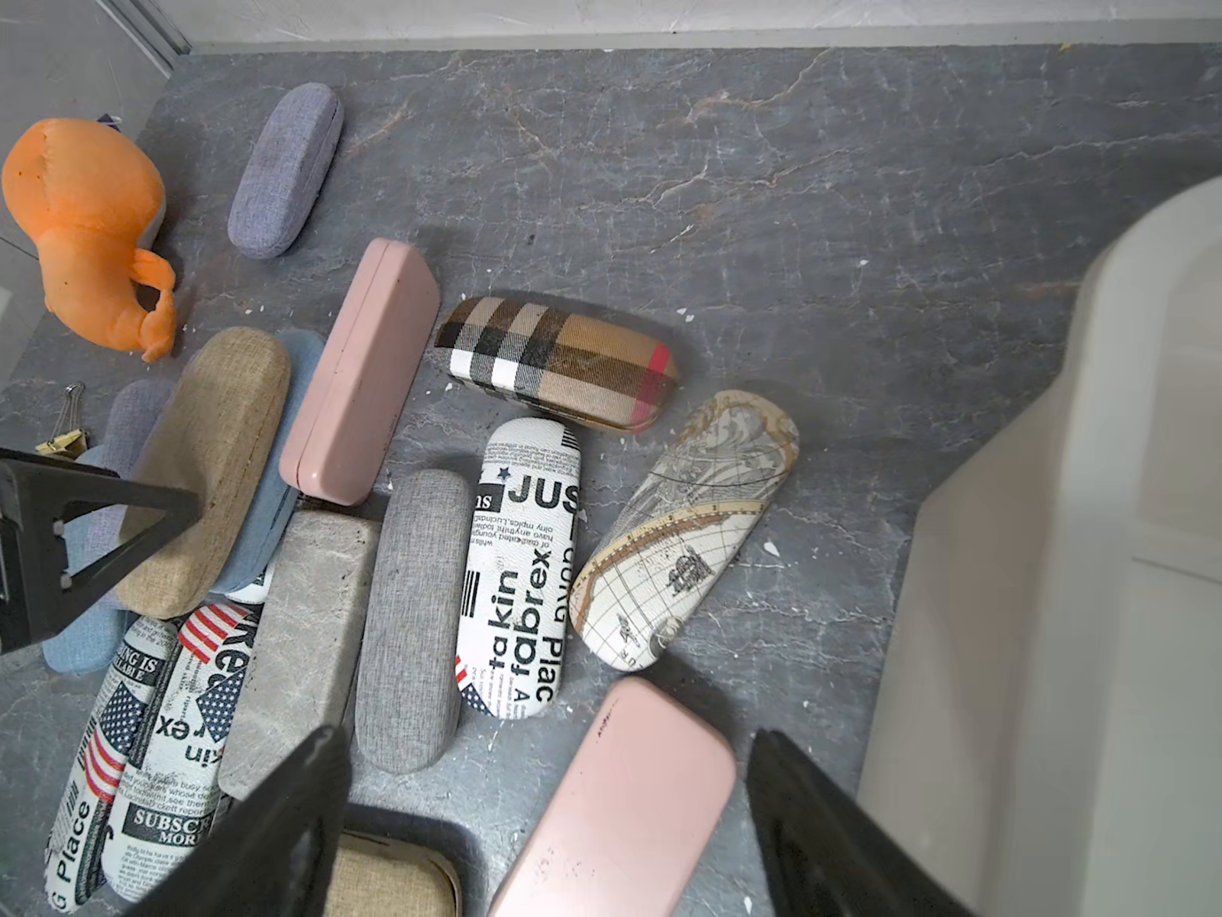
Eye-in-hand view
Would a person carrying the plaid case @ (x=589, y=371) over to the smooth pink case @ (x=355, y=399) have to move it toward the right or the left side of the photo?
left
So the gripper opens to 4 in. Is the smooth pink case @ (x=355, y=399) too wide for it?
No
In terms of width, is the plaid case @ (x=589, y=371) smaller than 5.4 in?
Yes
